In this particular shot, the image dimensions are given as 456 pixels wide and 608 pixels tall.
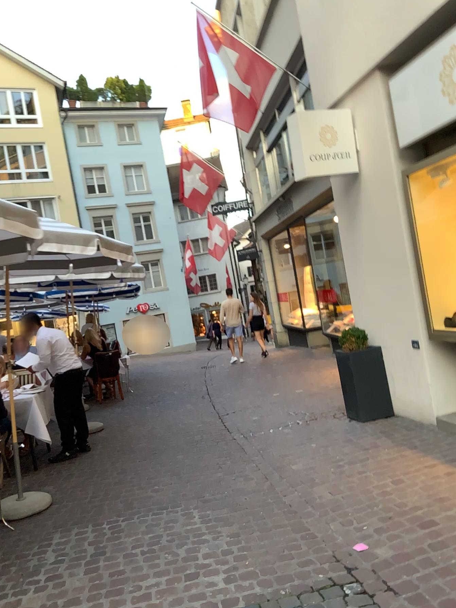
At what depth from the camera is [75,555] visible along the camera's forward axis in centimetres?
332

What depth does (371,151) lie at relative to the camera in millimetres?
4973

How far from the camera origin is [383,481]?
3.74m

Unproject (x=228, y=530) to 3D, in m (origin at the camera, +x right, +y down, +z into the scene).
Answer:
(0.00, 1.39, 3.38)

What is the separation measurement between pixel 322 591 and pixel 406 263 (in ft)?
9.36

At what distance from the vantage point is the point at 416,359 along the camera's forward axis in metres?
4.71

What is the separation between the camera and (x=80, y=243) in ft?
12.4

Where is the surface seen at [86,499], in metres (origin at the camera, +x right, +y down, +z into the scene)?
(-1.12, 1.54, 4.30)

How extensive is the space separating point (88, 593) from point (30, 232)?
6.13 ft

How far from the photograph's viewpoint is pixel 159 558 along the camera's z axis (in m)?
3.13

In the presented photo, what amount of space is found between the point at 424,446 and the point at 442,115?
2498mm

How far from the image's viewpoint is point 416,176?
4.60 meters

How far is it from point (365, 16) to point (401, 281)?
7.66 feet

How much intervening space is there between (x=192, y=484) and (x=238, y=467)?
457 millimetres

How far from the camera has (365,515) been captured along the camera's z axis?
3.29 m

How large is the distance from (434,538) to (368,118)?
3602mm

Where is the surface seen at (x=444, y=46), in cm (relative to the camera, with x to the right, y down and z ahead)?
(152, -180, 378)

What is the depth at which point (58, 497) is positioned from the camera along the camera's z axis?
447 cm
